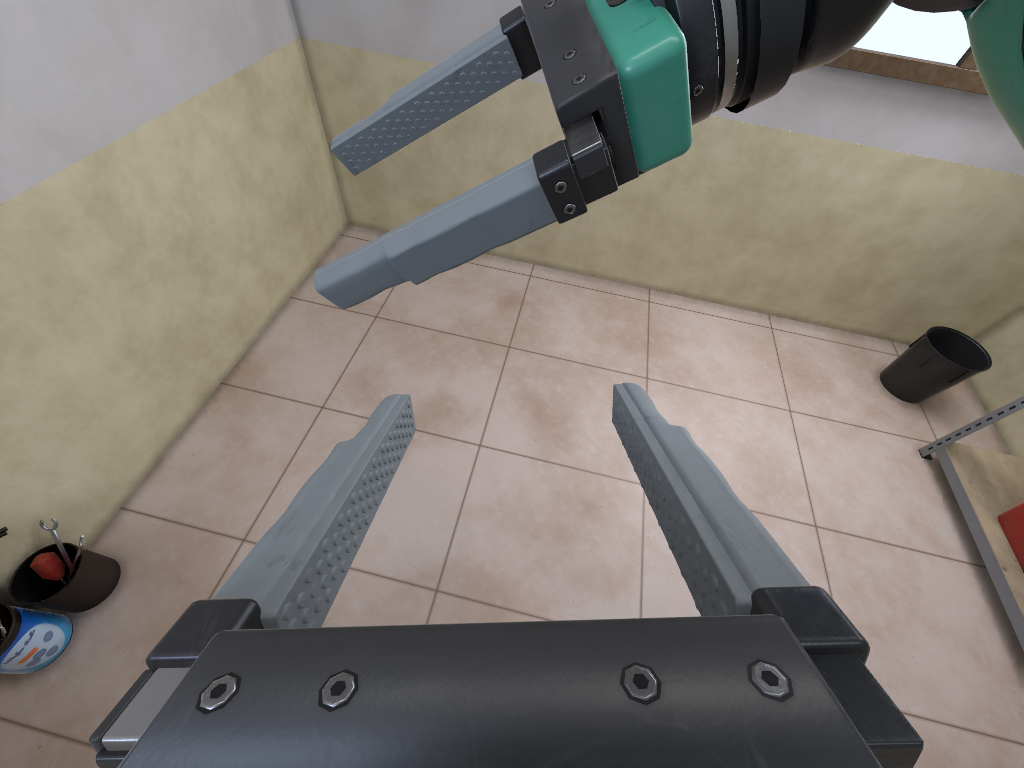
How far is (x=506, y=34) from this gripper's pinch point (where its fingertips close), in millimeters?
160

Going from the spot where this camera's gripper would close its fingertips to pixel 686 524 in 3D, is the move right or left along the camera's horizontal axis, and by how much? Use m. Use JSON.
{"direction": "right", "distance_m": 0.039}

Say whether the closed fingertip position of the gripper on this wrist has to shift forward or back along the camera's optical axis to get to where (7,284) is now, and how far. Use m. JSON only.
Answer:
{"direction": "forward", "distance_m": 0.733}

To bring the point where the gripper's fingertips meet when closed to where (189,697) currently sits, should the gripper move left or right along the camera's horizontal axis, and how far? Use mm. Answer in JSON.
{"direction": "left", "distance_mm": 40}

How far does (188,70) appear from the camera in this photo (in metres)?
1.18

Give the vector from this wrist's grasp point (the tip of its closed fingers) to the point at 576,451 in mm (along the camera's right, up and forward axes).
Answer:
(242, -244, 1377)

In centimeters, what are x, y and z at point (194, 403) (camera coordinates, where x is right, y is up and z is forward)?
(-114.1, -7.0, 147.7)

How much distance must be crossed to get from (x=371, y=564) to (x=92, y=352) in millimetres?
955

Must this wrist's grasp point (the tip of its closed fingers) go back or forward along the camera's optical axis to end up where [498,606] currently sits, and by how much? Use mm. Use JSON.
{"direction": "forward", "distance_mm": 1053}

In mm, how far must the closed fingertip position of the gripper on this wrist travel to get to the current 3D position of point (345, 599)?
1292

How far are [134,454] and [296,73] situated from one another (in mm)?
1503

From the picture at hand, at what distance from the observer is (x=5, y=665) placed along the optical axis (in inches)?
37.65

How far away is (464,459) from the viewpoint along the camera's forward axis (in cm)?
148.5

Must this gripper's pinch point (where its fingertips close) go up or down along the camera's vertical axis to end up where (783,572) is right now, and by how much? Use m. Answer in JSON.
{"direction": "down", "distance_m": 0.025}

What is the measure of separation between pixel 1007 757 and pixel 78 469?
8.742 feet

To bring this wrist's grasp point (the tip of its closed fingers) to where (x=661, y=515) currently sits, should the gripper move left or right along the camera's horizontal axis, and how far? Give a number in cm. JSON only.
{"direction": "right", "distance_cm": 4.0}

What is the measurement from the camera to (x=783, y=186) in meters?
1.62

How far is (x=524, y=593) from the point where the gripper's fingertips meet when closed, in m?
1.25

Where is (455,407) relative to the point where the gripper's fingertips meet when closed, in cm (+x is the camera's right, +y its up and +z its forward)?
(-22.1, -8.2, 144.1)

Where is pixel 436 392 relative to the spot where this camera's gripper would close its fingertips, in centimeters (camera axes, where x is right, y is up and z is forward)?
(-30.1, -2.4, 147.4)
